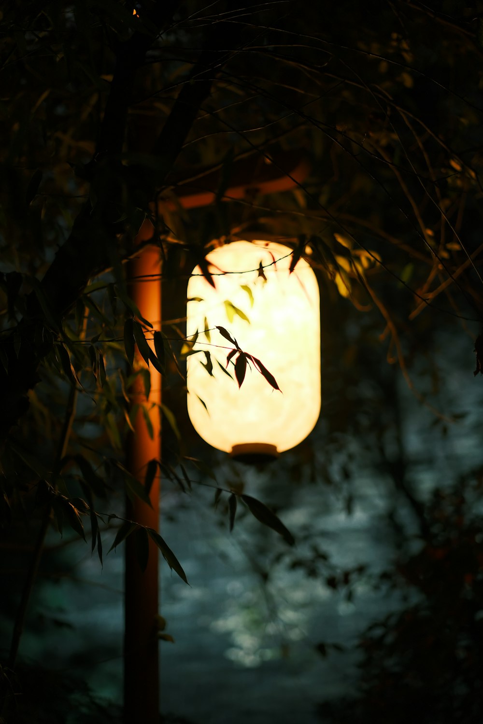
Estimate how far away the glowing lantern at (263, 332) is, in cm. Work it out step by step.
Edges: (253, 241), (253, 455)
Real size ≈ 36.0 cm
Size in the image = 455 - 241 = 214 px
Focal length ≈ 2730 px
Distance = focal length · real size / size in the image = 2730 · 36.0 / 214 = 459.3 cm
